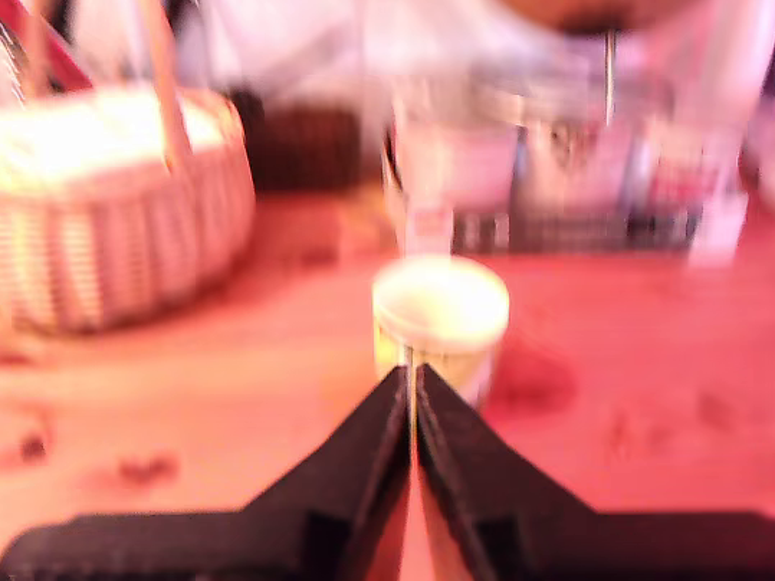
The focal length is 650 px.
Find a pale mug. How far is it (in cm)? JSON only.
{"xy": [440, 318], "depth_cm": 43.6}
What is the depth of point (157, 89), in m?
0.42
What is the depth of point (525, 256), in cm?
58.0
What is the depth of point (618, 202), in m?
0.56
